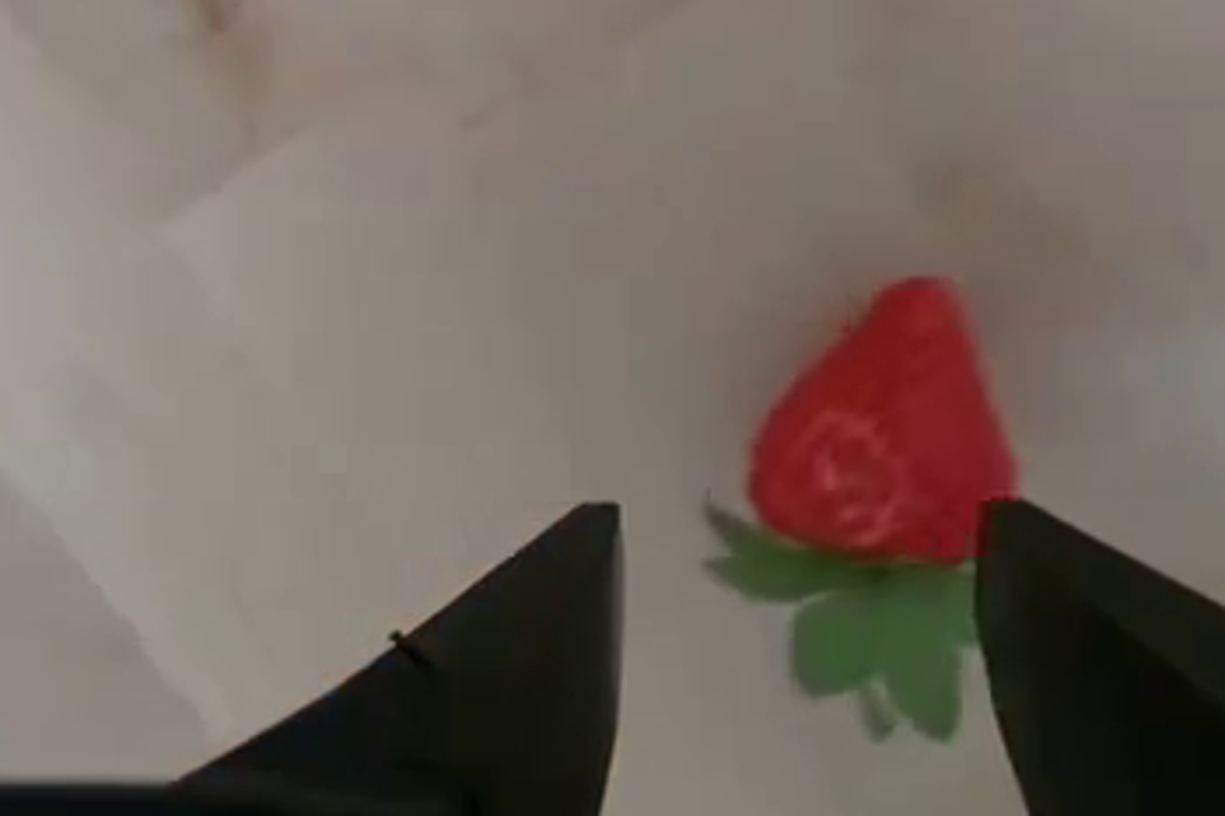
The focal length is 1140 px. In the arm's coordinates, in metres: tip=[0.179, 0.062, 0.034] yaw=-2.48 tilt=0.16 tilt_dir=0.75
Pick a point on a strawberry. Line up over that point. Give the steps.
Strawberry: pixel (883, 429)
Spot straight below the gripper: (814, 440)
Gap right in the picture ≈ 0.008 m
Gap up in the picture ≈ 0.002 m
Picture right, in the arm's axes = (cos(yaw), sin(yaw)) = (cos(-2.48), sin(-2.48)) = (-0.789, -0.614)
Picture up, in the arm's axes = (-sin(yaw), cos(yaw)) = (0.614, -0.789)
Move = gap right · picture right + gap up · picture up = 0.008 · (-0.789, -0.614) + 0.002 · (0.614, -0.789) = (-0.005, -0.006) m
New position = tip + move = (0.179, 0.062) + (-0.005, -0.006) = (0.174, 0.056) m
Distance to move = √((-0.005)² + (-0.006)²) = 0.008 m
Lined up already (within 0.02 m)? 0.008 < 0.02, so yes
